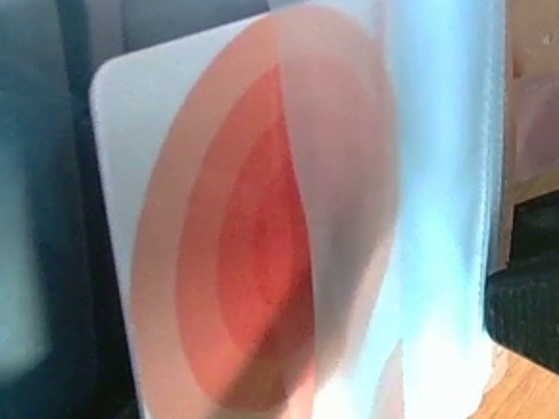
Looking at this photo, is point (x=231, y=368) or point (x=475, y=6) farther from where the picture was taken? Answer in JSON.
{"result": "point (x=475, y=6)"}
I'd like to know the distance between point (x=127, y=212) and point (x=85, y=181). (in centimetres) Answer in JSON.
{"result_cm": 1.4}
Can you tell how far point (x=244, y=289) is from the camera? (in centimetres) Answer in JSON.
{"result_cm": 9.2}
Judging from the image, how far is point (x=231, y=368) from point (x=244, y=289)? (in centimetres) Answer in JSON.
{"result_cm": 0.9}
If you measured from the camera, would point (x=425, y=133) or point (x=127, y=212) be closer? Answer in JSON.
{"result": "point (x=127, y=212)"}
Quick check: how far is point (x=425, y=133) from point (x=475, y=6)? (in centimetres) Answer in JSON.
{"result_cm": 2.3}
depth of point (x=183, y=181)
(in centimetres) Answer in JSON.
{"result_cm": 8.0}
